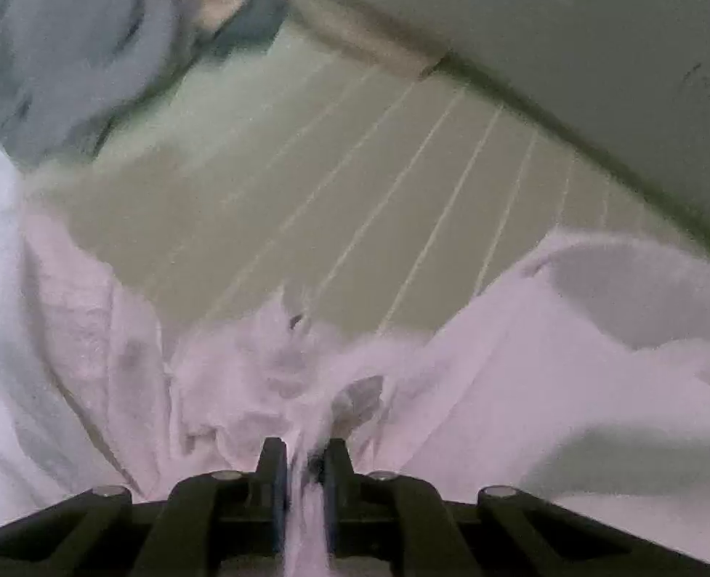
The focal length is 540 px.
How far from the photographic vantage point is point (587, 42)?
36.5cm

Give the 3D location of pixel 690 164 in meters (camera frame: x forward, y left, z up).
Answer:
(0.389, -0.286, 0.108)

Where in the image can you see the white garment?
[634,378]

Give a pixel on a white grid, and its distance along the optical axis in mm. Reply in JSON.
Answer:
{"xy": [344, 175], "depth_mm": 385}

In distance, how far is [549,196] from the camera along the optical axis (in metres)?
0.434

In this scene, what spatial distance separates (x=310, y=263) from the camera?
321 mm

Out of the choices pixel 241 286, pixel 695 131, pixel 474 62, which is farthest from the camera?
pixel 474 62

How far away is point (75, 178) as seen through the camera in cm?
31.6

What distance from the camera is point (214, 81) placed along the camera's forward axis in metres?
0.431

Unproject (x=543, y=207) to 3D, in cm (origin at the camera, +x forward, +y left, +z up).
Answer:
(42.0, -15.3, 6.7)

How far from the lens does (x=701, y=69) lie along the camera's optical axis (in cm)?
32.8

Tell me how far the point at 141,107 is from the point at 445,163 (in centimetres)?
24.4

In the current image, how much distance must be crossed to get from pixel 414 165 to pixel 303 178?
93 mm

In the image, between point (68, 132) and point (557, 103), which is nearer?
point (68, 132)

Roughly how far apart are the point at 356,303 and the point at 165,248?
0.379 feet

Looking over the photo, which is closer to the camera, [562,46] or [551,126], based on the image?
[562,46]

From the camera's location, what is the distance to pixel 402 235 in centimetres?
35.7

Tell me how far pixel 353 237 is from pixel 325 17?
264mm

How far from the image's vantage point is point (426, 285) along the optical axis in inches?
13.10
